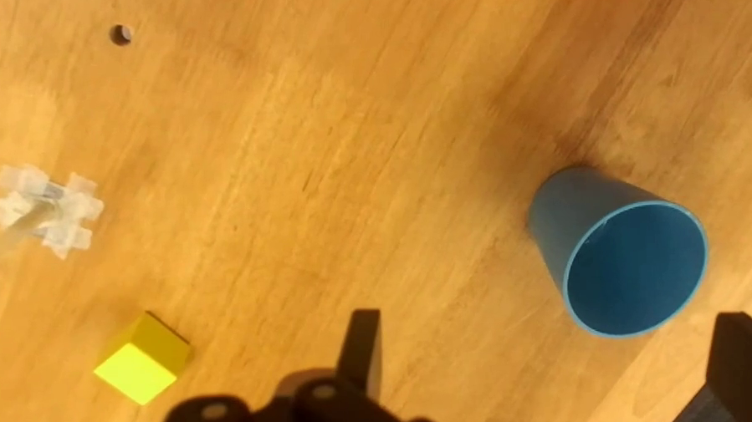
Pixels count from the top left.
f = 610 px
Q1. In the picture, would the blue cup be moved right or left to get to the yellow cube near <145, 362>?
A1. left

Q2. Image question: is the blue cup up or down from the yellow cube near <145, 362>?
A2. up

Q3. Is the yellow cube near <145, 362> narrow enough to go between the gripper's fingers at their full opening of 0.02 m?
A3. no

